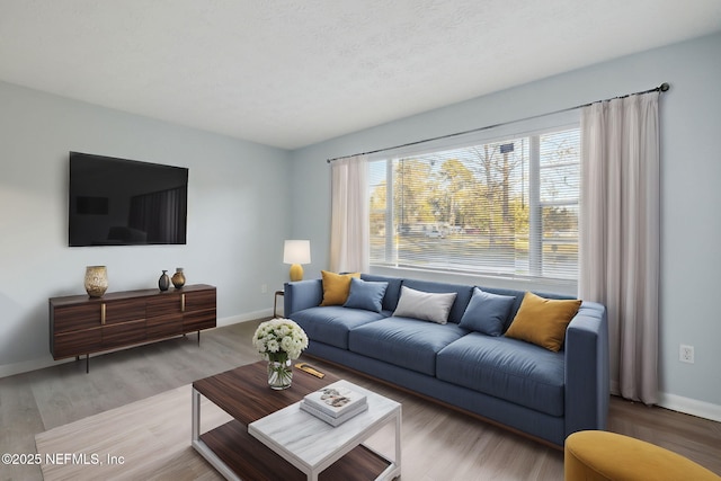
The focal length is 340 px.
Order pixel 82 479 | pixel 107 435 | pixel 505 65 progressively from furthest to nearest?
pixel 505 65 > pixel 107 435 > pixel 82 479

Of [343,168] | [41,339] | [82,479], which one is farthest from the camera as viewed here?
[343,168]

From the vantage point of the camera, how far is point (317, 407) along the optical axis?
1.65m

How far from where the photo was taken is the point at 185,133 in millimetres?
4238

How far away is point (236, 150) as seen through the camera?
15.6 feet

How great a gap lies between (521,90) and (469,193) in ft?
3.40

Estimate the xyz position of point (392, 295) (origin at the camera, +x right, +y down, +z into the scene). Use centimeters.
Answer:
(35, 60, 367)

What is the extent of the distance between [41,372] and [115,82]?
273cm

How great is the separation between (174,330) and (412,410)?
2684 mm

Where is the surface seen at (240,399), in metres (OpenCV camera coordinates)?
(-0.64, 0.85, 1.81)

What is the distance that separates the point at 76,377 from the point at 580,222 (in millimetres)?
4511

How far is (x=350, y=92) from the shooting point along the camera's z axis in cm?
327

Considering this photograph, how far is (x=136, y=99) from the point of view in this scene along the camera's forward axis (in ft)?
11.1

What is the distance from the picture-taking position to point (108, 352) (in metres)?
3.60

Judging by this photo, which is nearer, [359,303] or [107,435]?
[107,435]

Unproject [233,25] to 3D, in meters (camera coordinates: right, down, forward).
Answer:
(-0.83, -1.40, 2.21)

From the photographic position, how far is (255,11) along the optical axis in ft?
6.81

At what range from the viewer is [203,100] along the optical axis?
3.44 metres

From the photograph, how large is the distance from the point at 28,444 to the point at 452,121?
164 inches

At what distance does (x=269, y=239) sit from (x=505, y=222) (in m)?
3.39

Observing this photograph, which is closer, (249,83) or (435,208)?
(249,83)

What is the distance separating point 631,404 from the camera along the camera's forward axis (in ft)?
8.16

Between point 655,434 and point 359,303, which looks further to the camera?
point 359,303
